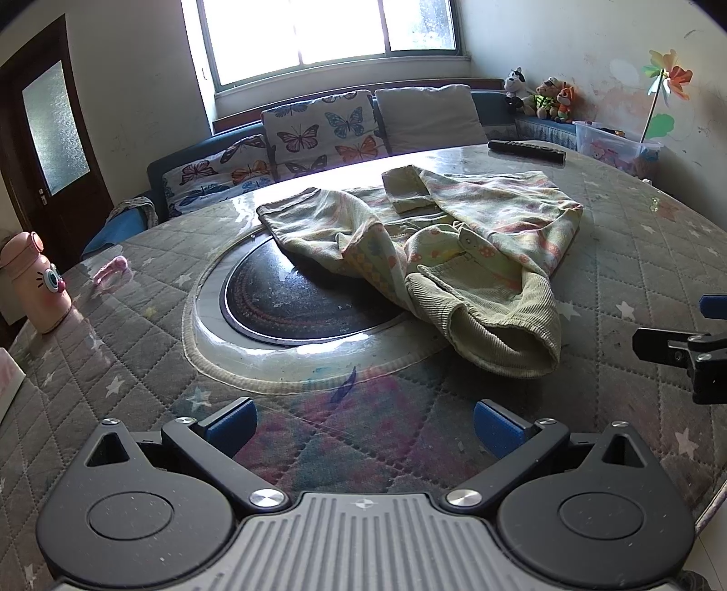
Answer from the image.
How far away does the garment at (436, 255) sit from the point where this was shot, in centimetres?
roughly 27.1 cm
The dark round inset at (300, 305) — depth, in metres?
roughly 0.286 m
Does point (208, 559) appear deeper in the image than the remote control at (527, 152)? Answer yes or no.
no
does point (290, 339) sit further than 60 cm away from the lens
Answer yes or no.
no
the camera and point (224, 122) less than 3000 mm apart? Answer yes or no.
yes
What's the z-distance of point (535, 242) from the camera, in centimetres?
roughly 27.2 cm
